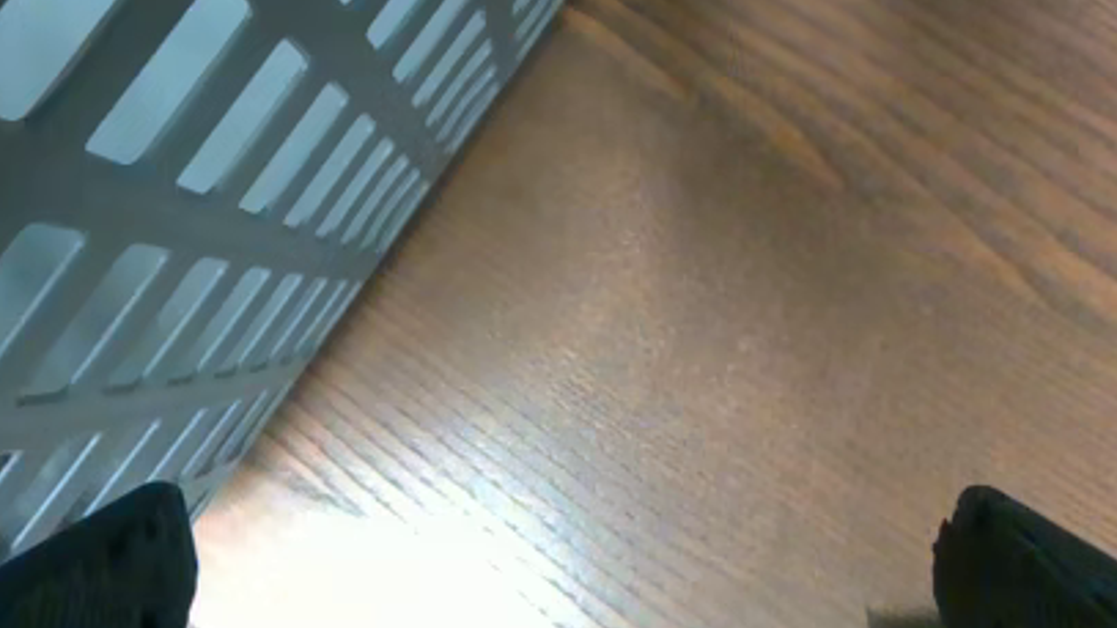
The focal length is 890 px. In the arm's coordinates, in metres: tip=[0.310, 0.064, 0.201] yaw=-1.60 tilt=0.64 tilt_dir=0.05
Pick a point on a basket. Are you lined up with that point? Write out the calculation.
Basket: pixel (86, 83)
Going straight down, the gripper lands at: (584, 437)
Offset right in the picture: about -0.053 m
Offset up in the picture: about 0.049 m
Picture right, in the arm's axes = (cos(yaw), sin(yaw)) = (cos(-1.60), sin(-1.60)) = (-0.029, -1.000)
Picture up, in the arm's axes = (-sin(yaw), cos(yaw)) = (1.000, -0.029)
Move = offset right * picture right + offset up * picture up = -0.053 * (-0.029, -1.000) + 0.049 * (1.000, -0.029) = (0.051, 0.052) m
Goal = tip + move = (0.310, 0.064) + (0.051, 0.052) = (0.361, 0.116) m
Distance to move = sqrt(0.051^2 + 0.052^2) = 0.073 m
Lined up (within 0.02 m)? 0.073 >= 0.02, so no
